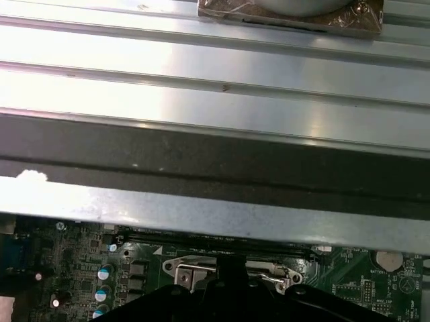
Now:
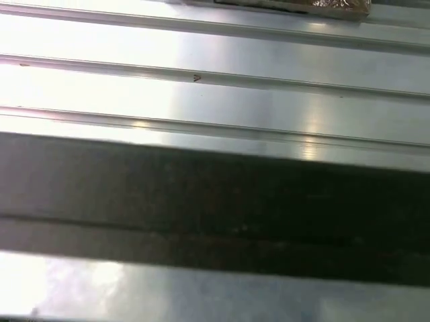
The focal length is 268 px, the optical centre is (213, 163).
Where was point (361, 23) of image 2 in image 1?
[374, 41]
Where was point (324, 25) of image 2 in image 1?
[340, 42]
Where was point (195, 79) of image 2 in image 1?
[224, 89]
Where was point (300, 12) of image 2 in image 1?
[319, 31]
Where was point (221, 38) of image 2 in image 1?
[248, 53]
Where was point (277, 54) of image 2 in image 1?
[298, 67]
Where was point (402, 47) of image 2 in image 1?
[409, 62]
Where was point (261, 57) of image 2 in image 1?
[283, 70]
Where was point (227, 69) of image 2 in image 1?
[253, 81]
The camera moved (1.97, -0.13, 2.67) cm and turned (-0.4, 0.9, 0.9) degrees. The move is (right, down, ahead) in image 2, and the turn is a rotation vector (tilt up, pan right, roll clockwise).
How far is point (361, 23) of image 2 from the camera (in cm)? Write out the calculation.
In image 1: (374, 41)
Lens distortion: small
Corrected for the turn = (374, 41) rotated by (0.4, -0.9, -0.9) degrees = (367, 37)
Shift in y = 37 - 23 = 14 px
Pixels from centre = 37 - 163 = -126 px
Depth = (focal length * move down - pixels from centre * move ahead) / shift = (268 * (-0.13) - (-126) * 2.67) / 14 = (-34.84 - (-336.42)) / 14 = 301.58 / 14 = 21.5 cm
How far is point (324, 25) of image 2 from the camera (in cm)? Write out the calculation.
In image 1: (340, 42)
Lens distortion: small
Corrected for the turn = (340, 42) rotated by (0.4, -0.9, -0.9) degrees = (333, 39)
Shift in y = 39 - 25 = 14 px
Pixels from centre = 39 - 163 = -124 px
Depth = (focal length * move down - pixels from centre * move ahead) / shift = (268 * (-0.13) - (-124) * 2.67) / 14 = (-34.84 - (-331.08)) / 14 = 296.24 / 14 = 21.2 cm
